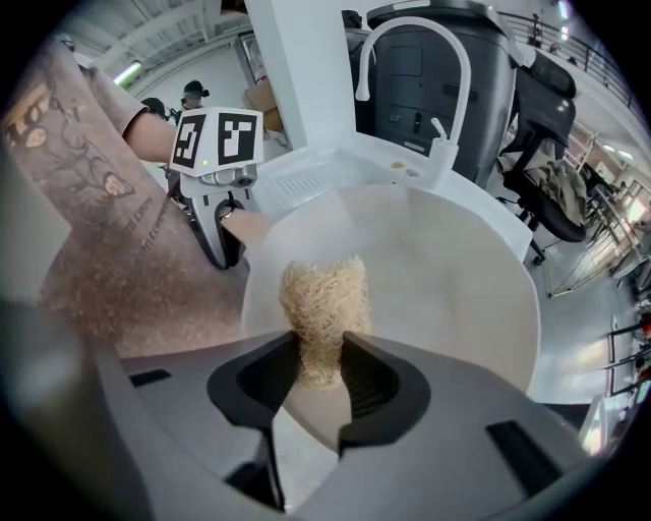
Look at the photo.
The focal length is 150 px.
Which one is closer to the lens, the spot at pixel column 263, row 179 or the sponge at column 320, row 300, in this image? the sponge at column 320, row 300
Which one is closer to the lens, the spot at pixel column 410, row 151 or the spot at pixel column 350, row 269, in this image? the spot at pixel column 350, row 269
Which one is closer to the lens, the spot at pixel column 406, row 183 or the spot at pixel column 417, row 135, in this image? the spot at pixel column 406, row 183
